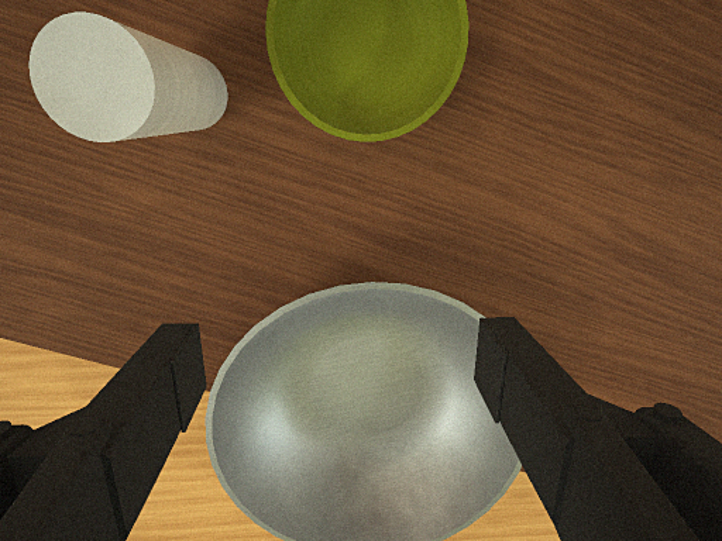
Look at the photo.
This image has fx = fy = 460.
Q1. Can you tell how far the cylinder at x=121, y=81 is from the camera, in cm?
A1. 12.3 centimeters.

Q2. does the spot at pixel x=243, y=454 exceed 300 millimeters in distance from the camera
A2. Nope.

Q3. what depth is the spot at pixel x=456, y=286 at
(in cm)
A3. 24.3 centimeters.

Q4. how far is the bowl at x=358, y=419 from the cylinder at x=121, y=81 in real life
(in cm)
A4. 20.3 centimeters.

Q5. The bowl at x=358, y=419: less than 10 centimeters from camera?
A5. Nope.

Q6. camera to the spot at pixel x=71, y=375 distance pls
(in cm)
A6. 25.1 centimeters.

